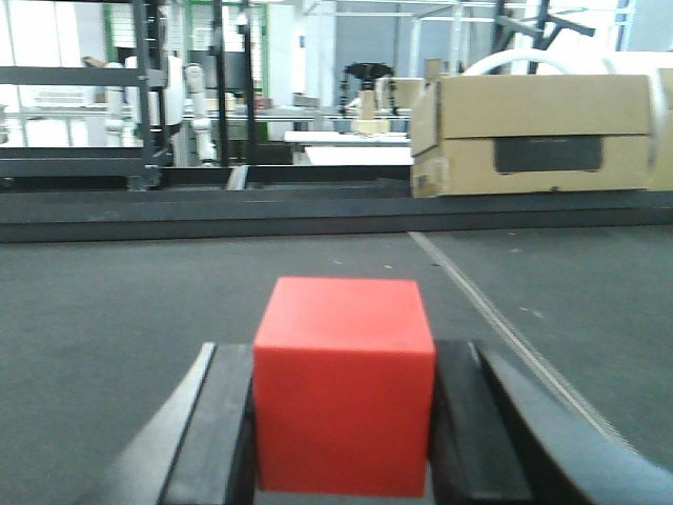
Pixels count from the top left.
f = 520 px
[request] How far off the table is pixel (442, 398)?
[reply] 28.3 cm
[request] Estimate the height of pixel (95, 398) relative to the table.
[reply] 0.0 cm
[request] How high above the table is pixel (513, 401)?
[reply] 28.7 cm
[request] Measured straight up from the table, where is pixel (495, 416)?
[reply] 28.4 cm
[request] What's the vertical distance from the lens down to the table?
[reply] 34.2 cm
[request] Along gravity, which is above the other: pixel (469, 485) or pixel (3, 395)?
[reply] pixel (469, 485)
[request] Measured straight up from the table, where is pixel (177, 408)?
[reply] 28.4 cm
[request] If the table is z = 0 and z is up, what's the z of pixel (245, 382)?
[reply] 28.5 cm
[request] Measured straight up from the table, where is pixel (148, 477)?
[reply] 28.4 cm
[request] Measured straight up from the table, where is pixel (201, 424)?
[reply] 28.4 cm
